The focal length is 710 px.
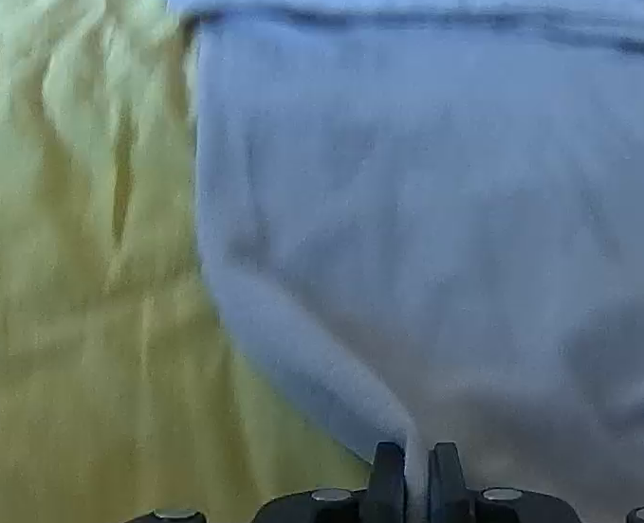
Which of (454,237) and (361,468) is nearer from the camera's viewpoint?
(361,468)

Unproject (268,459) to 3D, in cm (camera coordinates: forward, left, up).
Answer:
(18.3, 1.5, -5.2)

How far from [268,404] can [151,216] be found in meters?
0.087

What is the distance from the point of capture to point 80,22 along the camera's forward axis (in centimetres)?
33.9

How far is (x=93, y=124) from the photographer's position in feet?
0.911

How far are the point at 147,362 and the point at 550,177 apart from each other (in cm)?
17.8

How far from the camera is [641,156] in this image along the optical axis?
0.992ft

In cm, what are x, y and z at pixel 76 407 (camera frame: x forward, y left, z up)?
(18.8, 6.9, -4.0)

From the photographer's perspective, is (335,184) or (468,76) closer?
(335,184)

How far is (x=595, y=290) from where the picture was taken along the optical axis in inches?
9.32

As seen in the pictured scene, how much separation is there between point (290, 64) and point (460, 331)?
0.537ft

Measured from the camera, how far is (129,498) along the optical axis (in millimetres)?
172

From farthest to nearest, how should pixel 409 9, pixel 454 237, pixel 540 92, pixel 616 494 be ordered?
pixel 409 9 > pixel 540 92 > pixel 454 237 > pixel 616 494

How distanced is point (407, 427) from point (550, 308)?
79mm

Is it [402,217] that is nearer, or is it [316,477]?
[316,477]

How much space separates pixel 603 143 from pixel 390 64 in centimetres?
10.8

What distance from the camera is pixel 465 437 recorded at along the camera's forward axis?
18.9cm

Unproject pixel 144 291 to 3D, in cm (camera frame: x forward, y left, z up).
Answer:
(22.1, 5.6, -0.9)

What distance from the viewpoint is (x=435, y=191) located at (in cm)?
26.7

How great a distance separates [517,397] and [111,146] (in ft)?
0.584

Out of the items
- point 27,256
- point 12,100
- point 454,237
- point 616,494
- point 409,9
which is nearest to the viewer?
point 616,494

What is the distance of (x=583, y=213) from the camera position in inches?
10.52

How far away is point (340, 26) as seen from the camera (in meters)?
0.359
